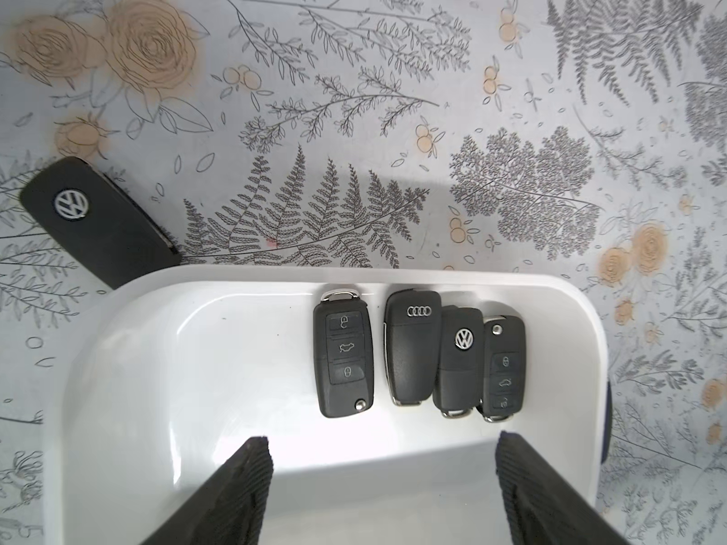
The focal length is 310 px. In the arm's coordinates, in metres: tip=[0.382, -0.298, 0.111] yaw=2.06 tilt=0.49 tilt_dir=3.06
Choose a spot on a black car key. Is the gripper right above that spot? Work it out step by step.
Black car key: pixel (341, 322)
Going straight down, the gripper lands at: (339, 361)
Error right in the picture ≈ 0.002 m
Error up in the picture ≈ 0.021 m
Picture right, in the arm's axes = (cos(yaw), sin(yaw)) = (cos(2.06), sin(2.06)) = (-0.470, 0.883)
Picture up, in the arm's axes = (-sin(yaw), cos(yaw)) = (-0.883, -0.470)
Move = error right × picture right + error up × picture up = 0.002 × (-0.470, 0.883) + 0.021 × (-0.883, -0.470) = (-0.019, -0.008) m
Goal = tip + move = (0.382, -0.298) + (-0.019, -0.008) = (0.363, -0.306) m
Distance to move = √((-0.019)² + (-0.008)²) = 0.021 m
Lined up (within 0.02 m)? 0.021 ≥ 0.02, so no
